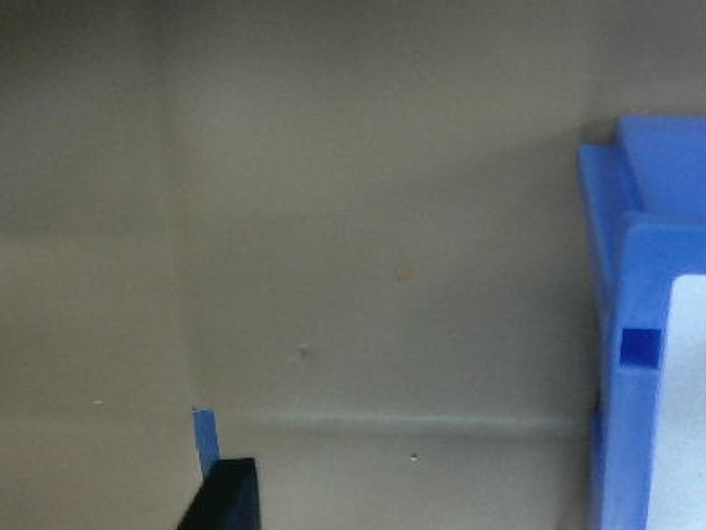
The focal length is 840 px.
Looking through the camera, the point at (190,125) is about 29.2 centimetres away.
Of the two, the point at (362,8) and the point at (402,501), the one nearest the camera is the point at (362,8).
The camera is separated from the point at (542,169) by 27.2 centimetres.
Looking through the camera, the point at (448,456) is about 32.6 centimetres away.
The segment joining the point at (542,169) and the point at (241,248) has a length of 11.1 centimetres.
